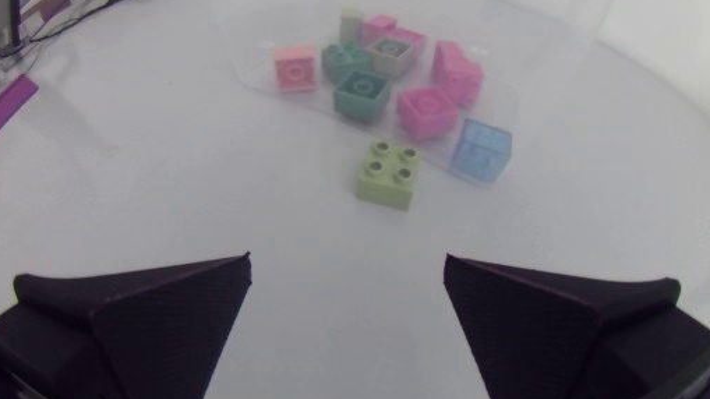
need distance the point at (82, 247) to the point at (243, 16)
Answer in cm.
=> 19.8cm
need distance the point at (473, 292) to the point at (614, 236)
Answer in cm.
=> 17.6cm
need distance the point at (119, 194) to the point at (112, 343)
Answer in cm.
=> 20.0cm
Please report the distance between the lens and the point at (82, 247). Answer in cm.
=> 15.5cm
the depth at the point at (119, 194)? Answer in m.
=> 0.182m
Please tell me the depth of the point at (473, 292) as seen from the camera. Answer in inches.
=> 3.3in
